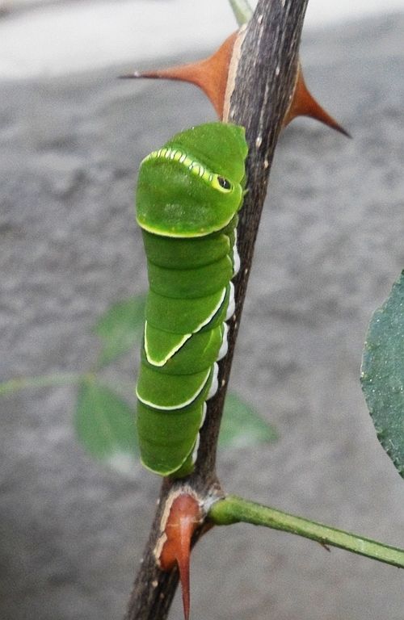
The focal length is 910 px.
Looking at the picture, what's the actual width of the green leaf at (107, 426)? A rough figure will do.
1 cm

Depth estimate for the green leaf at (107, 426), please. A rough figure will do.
14 cm

